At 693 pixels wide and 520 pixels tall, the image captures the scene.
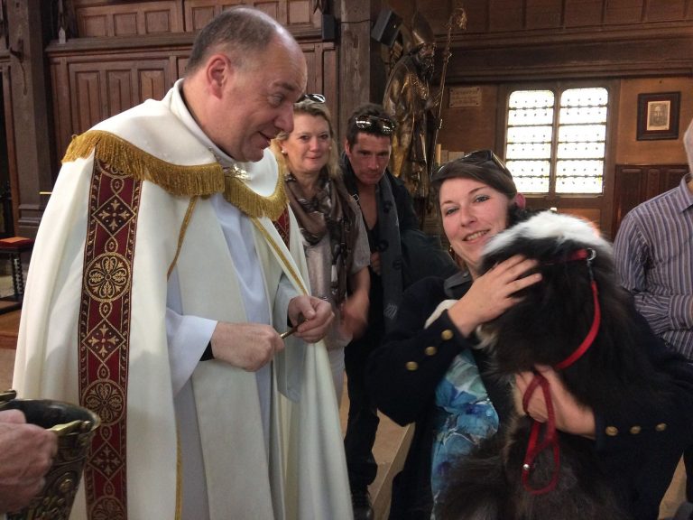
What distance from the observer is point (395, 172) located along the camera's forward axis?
5.50 m

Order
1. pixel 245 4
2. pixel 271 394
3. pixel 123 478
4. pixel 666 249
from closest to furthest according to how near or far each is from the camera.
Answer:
pixel 123 478 < pixel 271 394 < pixel 666 249 < pixel 245 4

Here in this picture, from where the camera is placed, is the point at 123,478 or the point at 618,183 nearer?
the point at 123,478

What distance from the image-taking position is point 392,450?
3.23 m

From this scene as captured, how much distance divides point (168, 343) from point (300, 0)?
4.96 m

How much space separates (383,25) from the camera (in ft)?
16.6

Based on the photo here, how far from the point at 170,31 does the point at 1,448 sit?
5948 mm

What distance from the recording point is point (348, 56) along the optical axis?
5211mm

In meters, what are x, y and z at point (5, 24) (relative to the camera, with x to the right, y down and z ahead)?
(-3.83, -2.64, 6.14)

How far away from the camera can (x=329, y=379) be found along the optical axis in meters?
1.62

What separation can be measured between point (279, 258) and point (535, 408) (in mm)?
821

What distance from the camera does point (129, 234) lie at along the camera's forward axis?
1.24 meters

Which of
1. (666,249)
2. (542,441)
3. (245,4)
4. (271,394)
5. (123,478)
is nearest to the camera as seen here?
(542,441)

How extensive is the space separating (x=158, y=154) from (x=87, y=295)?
0.37 meters

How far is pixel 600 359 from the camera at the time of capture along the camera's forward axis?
100 centimetres

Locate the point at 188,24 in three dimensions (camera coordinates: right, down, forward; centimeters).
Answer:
(-169, -251, 583)

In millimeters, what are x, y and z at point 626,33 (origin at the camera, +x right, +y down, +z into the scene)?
(4103, -3310, 7996)

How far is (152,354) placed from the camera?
121cm

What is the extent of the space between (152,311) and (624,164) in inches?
354

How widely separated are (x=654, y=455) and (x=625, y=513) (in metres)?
0.13

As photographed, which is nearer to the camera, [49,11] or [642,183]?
[49,11]

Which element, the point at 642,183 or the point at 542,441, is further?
the point at 642,183

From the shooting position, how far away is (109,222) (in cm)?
124
